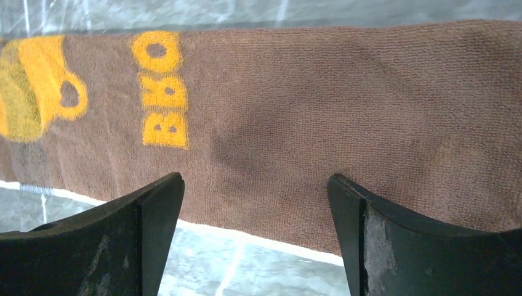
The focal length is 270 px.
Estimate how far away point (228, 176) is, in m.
0.18
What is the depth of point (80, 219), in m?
0.08
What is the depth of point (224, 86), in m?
0.17
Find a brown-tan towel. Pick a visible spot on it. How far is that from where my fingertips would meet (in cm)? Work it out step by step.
Where the fingertips would meet: at (255, 180), depth ≈ 14.9 cm
Brown-tan towel: at (258, 110), depth ≈ 16.2 cm
Forward = object depth − fingertip depth = 16.2 − 14.9 = 1.3 cm
Right of the fingertips ≈ 0.1 cm
Down from the fingertips ≈ -4.0 cm
Total distance = √(forward² + right² + down²) = √(1.3² + 0.1² + (-4.0)²) = 4.2 cm
